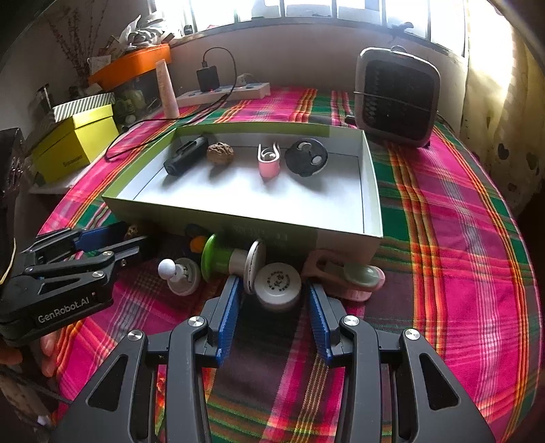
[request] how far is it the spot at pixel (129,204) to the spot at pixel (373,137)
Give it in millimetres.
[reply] Approximately 302 mm.
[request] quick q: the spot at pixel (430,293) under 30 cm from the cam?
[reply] Yep
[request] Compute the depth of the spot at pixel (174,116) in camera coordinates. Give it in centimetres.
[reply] It's roughly 38.1 cm from the lens.
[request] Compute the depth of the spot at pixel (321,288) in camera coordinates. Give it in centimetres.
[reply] The spot at pixel (321,288) sits about 10.5 cm away.
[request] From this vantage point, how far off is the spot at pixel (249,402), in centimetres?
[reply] Around 8.5 cm.
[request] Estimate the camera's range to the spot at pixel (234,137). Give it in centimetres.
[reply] It's roughly 23.9 cm from the lens.
